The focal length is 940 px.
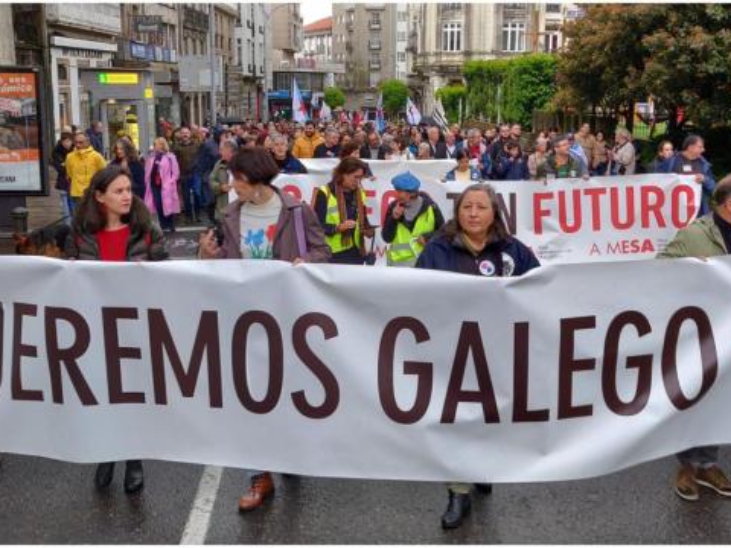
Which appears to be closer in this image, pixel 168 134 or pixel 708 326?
pixel 708 326

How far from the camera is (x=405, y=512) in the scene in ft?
14.4

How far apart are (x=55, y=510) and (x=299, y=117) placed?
87.9 ft

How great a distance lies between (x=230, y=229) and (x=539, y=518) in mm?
2079

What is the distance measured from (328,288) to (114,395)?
1.09 metres

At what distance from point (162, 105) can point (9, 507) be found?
46.5 meters

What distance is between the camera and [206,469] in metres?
4.91

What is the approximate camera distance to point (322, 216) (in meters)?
6.81

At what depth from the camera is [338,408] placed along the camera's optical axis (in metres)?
4.04

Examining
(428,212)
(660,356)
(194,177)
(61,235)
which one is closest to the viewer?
(660,356)

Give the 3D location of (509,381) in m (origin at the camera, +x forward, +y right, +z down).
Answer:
(3.98, 0.61, 0.45)

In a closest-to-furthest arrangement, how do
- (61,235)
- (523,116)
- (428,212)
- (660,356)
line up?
(660,356)
(61,235)
(428,212)
(523,116)

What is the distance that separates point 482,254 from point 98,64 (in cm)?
3235

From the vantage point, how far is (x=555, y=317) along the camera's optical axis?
395 cm

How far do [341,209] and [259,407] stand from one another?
2.97 m

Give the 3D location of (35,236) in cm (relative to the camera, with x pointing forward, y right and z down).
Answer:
(520, -185, -21)

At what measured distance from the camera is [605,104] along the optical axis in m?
19.8

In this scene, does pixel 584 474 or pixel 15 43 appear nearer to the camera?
pixel 584 474

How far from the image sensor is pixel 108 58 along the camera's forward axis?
3630 cm

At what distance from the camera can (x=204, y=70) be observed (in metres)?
35.3

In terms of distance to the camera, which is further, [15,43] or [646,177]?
[15,43]

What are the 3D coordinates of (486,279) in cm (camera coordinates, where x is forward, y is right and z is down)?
(391, 50, 2)

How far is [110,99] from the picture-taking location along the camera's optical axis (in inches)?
919
